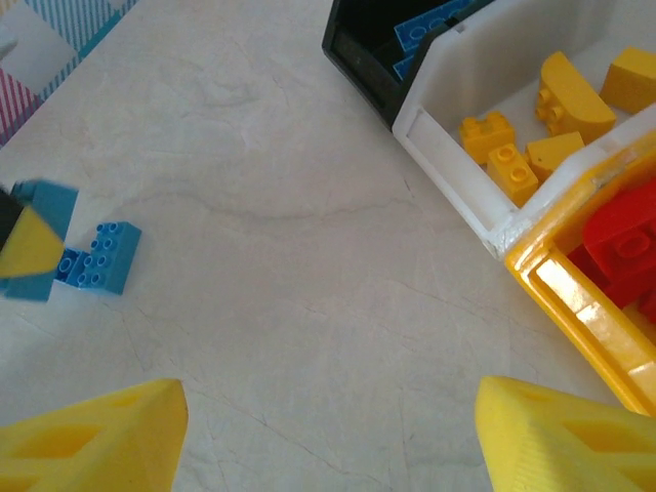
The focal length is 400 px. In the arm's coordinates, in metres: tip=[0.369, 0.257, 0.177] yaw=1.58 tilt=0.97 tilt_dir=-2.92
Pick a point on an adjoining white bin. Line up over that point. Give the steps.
Adjoining white bin: pixel (479, 69)
Going straight down, the gripper lands at: (414, 432)
Error right in the picture ~ 0.072 m
Error up in the picture ~ 0.209 m
Picture right, in the arm's axes = (cos(yaw), sin(yaw)) = (cos(1.58), sin(1.58)) = (-0.009, 1.000)
Picture up, in the arm's axes = (-sin(yaw), cos(yaw)) = (-1.000, -0.009)
Move = error right * picture right + error up * picture up = 0.072 * (-0.009, 1.000) + 0.209 * (-1.000, -0.009) = (-0.210, 0.070) m
Target = tip + move = (0.369, 0.257) + (-0.210, 0.070) = (0.159, 0.327) m
Distance to move = sqrt((-0.210)**2 + 0.070**2) = 0.221 m
Lined up to begin with (within 0.02 m)? 0.221 >= 0.02, so no
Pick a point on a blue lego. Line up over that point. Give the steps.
Blue lego: pixel (413, 30)
Going straight down, the gripper lands at: (414, 432)
Error right in the picture ~ 0.036 m
Error up in the picture ~ 0.294 m
Picture right, in the arm's axes = (cos(yaw), sin(yaw)) = (cos(1.58), sin(1.58)) = (-0.009, 1.000)
Picture up, in the arm's axes = (-sin(yaw), cos(yaw)) = (-1.000, -0.009)
Move = error right * picture right + error up * picture up = 0.036 * (-0.009, 1.000) + 0.294 * (-1.000, -0.009) = (-0.294, 0.033) m
Target = tip + move = (0.369, 0.257) + (-0.294, 0.033) = (0.075, 0.290) m
Distance to move = sqrt((-0.294)**2 + 0.033**2) = 0.296 m
Lined up to begin with (within 0.02 m)? 0.296 >= 0.02, so no
